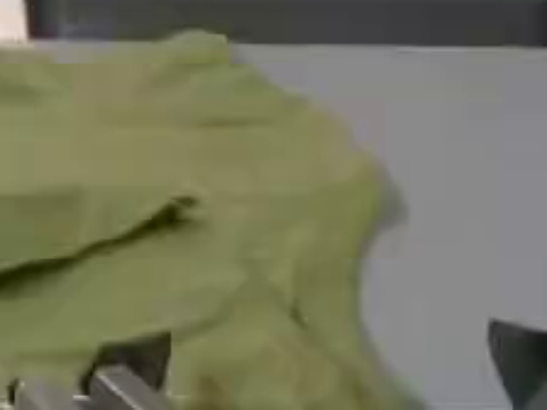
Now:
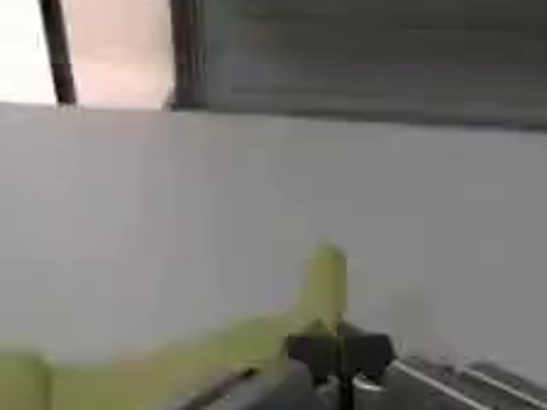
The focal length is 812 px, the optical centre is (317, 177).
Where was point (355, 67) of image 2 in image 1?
hidden
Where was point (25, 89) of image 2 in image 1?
out of view
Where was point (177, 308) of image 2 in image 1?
out of view
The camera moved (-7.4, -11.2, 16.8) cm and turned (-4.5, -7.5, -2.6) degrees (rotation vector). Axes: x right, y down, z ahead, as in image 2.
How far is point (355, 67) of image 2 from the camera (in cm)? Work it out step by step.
In image 1: hidden, so can't triangulate
Depth ≈ 130.6 cm
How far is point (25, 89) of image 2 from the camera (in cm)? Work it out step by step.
In image 1: out of view, so can't triangulate
Depth ≈ 176.0 cm
